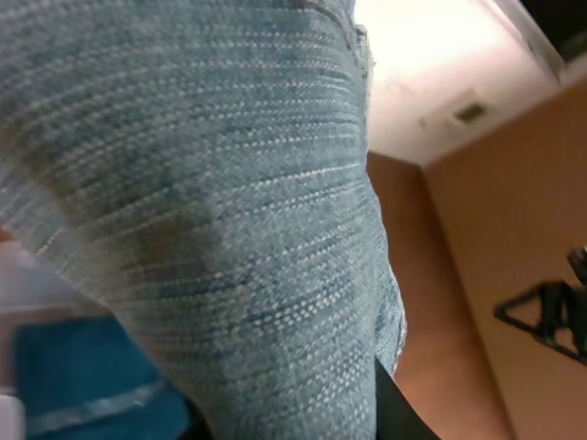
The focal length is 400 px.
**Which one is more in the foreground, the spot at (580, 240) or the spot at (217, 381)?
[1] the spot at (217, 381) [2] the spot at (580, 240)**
1

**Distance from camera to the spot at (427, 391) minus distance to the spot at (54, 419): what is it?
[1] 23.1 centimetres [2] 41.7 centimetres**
2

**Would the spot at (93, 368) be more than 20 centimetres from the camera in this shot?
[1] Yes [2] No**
1

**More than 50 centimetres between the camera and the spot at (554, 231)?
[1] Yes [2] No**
1

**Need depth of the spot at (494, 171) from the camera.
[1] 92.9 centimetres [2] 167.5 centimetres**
1

